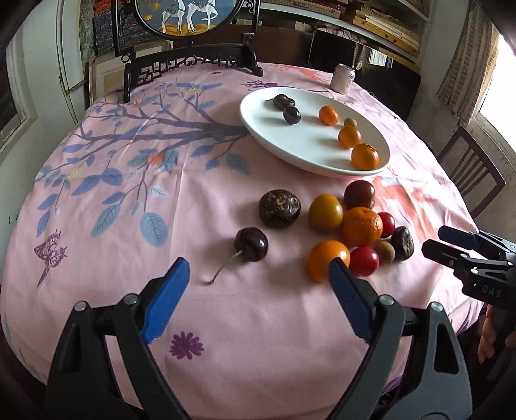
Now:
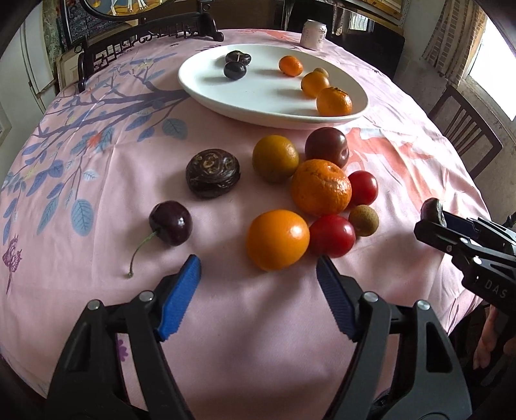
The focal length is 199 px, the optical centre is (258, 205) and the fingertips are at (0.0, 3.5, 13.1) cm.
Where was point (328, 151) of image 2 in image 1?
[363, 201]
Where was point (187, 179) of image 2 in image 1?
[261, 211]
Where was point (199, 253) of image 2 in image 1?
[271, 268]
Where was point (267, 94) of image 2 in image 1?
[312, 143]
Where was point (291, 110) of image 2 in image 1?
[333, 162]
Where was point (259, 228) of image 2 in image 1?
[319, 251]
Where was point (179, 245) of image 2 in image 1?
[257, 261]
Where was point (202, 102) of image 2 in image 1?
[262, 144]
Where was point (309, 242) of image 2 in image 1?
[349, 263]
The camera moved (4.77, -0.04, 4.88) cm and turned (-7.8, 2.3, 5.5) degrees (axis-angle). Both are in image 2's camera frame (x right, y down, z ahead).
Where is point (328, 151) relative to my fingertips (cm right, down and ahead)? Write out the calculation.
In image 1: (363, 201)
Lens distortion: too large to triangulate
Depth by eye: about 14.8 cm
Right of the camera: about 5.7 cm
Down from the camera: about -4.3 cm
Offset = (right, down, depth) - fingertips = (5.7, -4.3, 14.8) - (0.0, 3.5, 13.1) = (5.7, -7.8, 1.7) cm
Between the fingers? no
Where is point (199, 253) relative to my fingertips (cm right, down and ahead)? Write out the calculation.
In image 1: (271, 268)
Lens distortion: small
Without the rotation = (271, 268) rotated by (7.8, -2.3, -5.5) degrees = (267, 238)
Disparity in x = 267 - 199 = 68 px
Pixels from centre = 267 - 258 = 9 px
Depth = (focal length * move right - pixels from centre * move ahead) / disparity = (199 * 4.77 - 9 * 4.88) / 68 = (949.23 - 43.92) / 68 = 905.31 / 68 = 13.3 cm
Right of the camera: about -4.1 cm
Down from the camera: about 3.4 cm
Offset = (right, down, depth) - fingertips = (-4.1, 3.4, 13.3) - (0.0, 3.5, 13.1) = (-4.1, -0.1, 0.2) cm
Between the fingers? maybe
